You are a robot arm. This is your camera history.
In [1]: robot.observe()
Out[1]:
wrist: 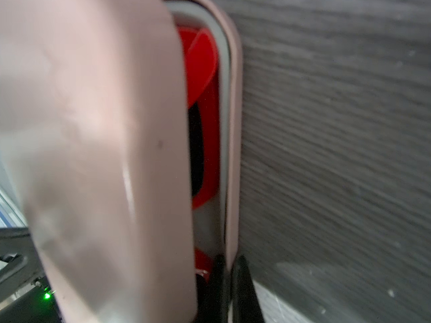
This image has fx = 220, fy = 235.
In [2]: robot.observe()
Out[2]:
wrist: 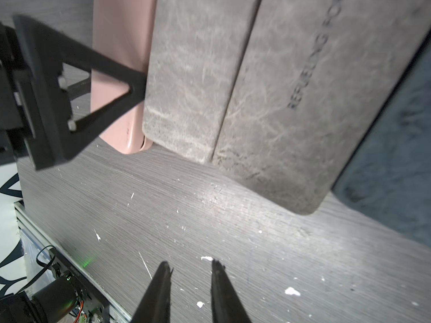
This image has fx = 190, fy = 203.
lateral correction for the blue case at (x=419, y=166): right
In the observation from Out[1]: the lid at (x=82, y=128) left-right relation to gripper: left
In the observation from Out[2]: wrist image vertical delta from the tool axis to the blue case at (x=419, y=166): up 0.052 m
